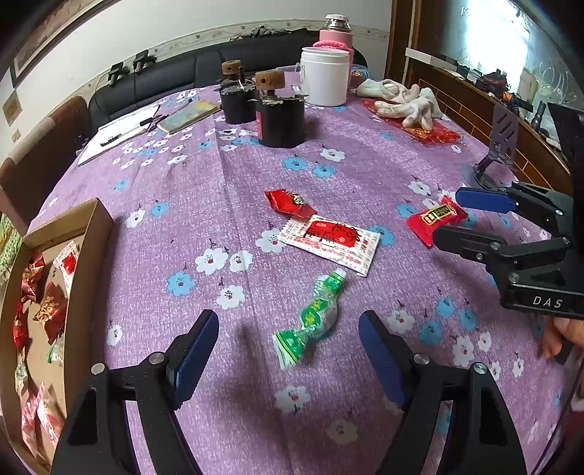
From the viewpoint of someone standing in front of the camera but facing away from the lens, on which side, left or right, does the notepad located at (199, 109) sit relative to the green candy located at (319, 315)?
1: right 2: left

2

Pushing the notepad over toward the green candy located at (319, 315): right or left, camera view?
1: right 2: left

1

